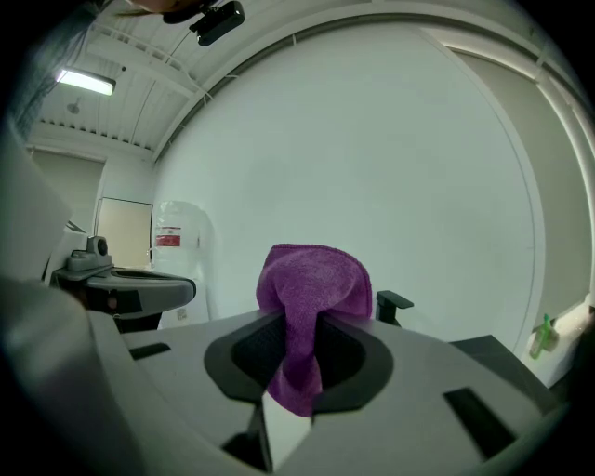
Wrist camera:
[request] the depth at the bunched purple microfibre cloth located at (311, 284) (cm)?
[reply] 9.4
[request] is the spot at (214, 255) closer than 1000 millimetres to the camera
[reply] yes
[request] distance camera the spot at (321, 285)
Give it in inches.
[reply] 3.6
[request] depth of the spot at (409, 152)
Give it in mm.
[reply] 328
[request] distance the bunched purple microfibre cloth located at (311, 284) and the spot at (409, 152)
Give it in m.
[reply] 0.502
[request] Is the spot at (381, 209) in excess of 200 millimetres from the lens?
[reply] yes
